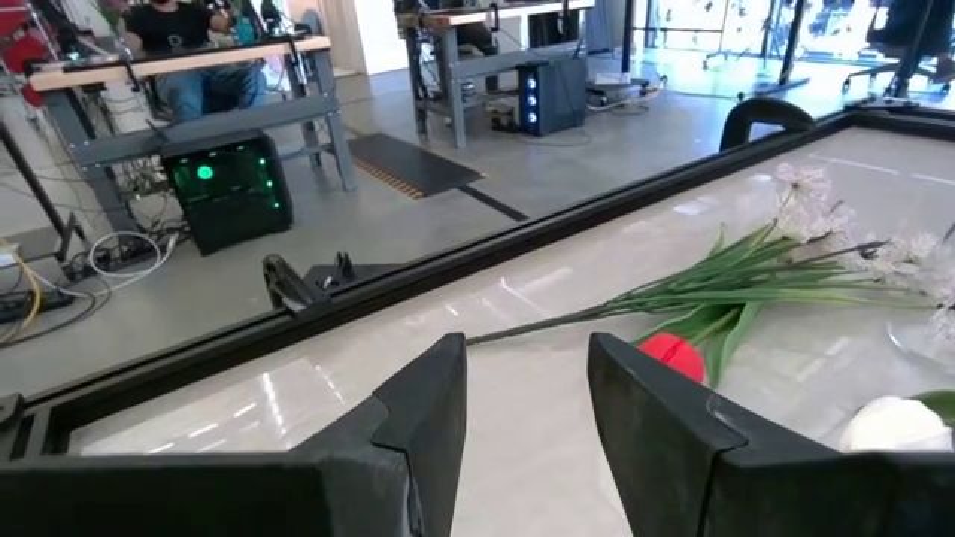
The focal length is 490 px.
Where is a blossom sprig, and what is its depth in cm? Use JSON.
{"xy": [836, 245], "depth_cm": 29.9}
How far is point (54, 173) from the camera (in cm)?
266.3
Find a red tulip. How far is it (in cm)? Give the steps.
Pixel: (679, 355)
Edge pixels: (650, 338), (704, 369)
Span in the image = √((704 - 650)² + (369 - 338)²) = 62 px
True span ≈ 3.0 cm
Distance from the camera = focal length × true span / span in the image = 490 × 3.0 / 62 = 23.7 cm
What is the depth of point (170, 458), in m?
0.036
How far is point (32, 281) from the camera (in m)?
2.287
